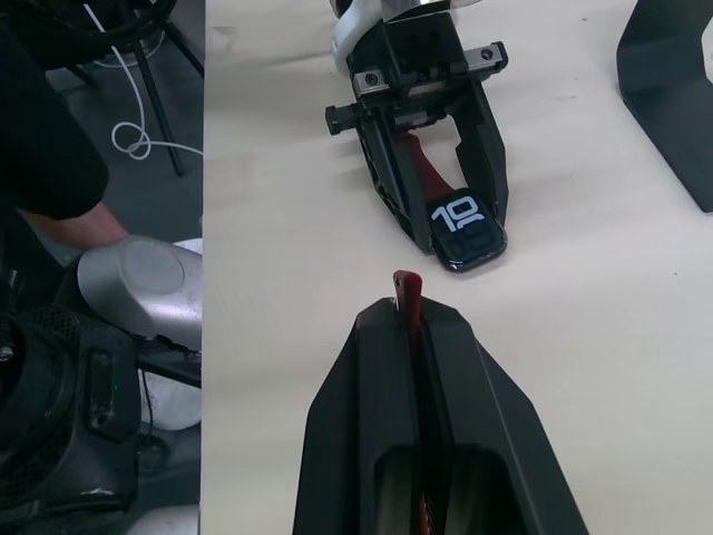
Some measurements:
Q1. what depth is the spot at pixel (61,427) at
Use a full sentence.
A1. The spot at pixel (61,427) lies at roughly 9.7 inches from the camera.

Q2. What's the camera's distance to the spot at pixel (331,449)? Use a full sentence.
A2. Along the camera's viewing axis, the spot at pixel (331,449) is 2.4 inches out.

Q3. So how far away from us is the spot at pixel (222,47) in this picture? Use a full sentence.
A3. In camera coordinates, the spot at pixel (222,47) has a depth of 13.7 inches.

